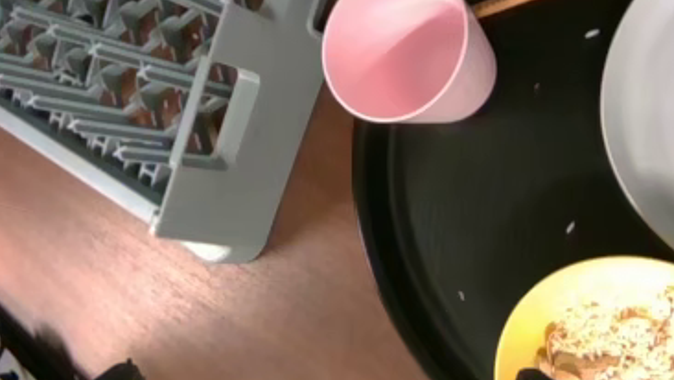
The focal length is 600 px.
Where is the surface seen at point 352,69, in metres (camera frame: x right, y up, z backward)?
(0.008, 0.062, -0.308)

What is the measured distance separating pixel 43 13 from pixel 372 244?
1.238 feet

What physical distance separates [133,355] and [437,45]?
35.4cm

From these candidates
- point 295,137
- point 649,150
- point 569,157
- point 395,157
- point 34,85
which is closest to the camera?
point 649,150

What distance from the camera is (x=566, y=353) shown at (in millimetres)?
310

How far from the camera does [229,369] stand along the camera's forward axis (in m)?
0.443

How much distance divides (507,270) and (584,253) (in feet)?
0.139

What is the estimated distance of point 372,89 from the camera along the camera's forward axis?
1.003 ft

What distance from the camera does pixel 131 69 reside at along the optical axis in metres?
0.494

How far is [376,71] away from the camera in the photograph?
31.3cm

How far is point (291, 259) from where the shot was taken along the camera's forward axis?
41.8 centimetres

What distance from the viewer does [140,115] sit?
489 mm

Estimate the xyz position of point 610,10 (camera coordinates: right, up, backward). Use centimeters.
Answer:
(14.4, 9.5, -31.6)

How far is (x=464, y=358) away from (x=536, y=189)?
0.105 metres

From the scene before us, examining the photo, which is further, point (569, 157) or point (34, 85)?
point (34, 85)

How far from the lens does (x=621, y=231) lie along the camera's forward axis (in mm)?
310

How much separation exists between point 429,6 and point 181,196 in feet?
0.575

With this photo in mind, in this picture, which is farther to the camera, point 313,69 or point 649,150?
point 313,69

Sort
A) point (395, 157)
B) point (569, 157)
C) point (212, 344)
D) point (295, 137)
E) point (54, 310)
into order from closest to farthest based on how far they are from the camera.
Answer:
point (569, 157), point (395, 157), point (295, 137), point (212, 344), point (54, 310)

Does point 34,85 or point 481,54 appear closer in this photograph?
point 481,54

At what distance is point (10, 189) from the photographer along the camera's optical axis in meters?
0.597

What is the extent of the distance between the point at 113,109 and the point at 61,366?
0.246 meters

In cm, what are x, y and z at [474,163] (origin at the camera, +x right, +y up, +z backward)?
(8.0, 1.6, -35.1)
